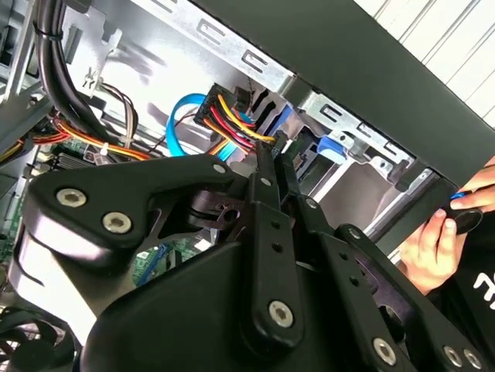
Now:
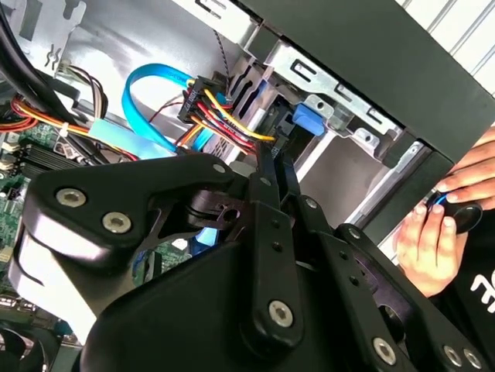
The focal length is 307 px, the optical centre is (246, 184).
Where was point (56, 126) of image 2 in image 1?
[97, 146]
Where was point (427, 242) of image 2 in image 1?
[426, 243]
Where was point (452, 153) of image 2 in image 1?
[458, 180]
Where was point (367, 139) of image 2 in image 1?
[382, 165]
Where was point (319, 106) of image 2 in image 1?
[341, 138]
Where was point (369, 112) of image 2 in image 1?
[386, 146]
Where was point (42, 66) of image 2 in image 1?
[81, 86]
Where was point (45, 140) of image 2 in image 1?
[75, 148]
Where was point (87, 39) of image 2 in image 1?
[115, 55]
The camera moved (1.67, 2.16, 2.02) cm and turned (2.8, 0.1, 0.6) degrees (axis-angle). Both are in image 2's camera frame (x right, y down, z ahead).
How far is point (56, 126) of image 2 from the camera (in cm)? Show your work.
Match in image 1: (97, 146)
Lens distortion: small
Without the rotation = (97, 146) rotated by (-2.8, -0.1, -0.6) degrees = (97, 163)
Parallax in x = 97 − 56 = 41 px
Pixels from centre = 97 − 246 = -149 px
Depth = (focal length × move right − pixels from centre × move ahead) / parallax = (307 × 1.67 − (-149) × 2.02) / 41 = (512.69 − (-300.98)) / 41 = 813.67 / 41 = 19.8 cm
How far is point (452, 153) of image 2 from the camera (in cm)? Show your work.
Match in image 1: (458, 180)
Lens distortion: small
Without the rotation = (458, 180) rotated by (-2.8, -0.1, -0.6) degrees = (457, 193)
Parallax in y = 193 − 153 = 40 px
Pixels from centre = 193 − 184 = 9 px
Depth = (focal length × move down − pixels from centre × move ahead) / parallax = (307 × 2.16 − 9 × 2.02) / 40 = (663.12 − 18.18) / 40 = 644.94 / 40 = 16.1 cm
